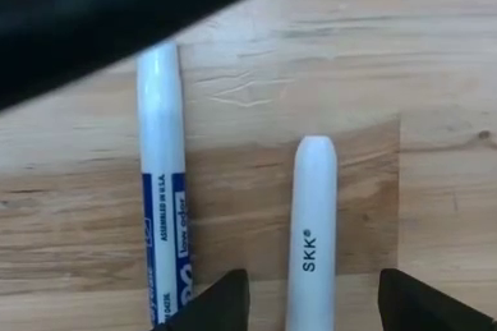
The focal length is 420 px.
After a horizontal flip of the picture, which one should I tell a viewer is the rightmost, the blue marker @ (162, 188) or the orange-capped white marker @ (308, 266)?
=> The blue marker
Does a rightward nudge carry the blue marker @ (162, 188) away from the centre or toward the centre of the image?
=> Toward the centre
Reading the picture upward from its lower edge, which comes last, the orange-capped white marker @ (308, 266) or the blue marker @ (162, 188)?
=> The blue marker
